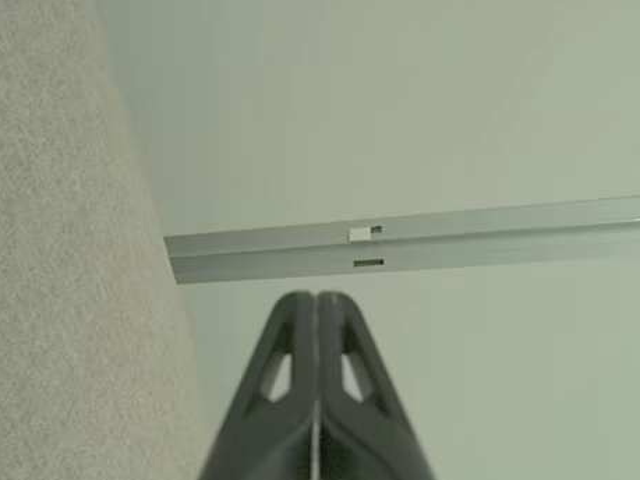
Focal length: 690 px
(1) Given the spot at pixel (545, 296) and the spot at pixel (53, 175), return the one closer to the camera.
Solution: spot at pixel (53, 175)
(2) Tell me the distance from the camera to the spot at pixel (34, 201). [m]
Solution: 0.270
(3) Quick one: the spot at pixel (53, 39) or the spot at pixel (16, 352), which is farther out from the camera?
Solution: spot at pixel (53, 39)
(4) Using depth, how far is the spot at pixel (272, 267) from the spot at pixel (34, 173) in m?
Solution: 0.536
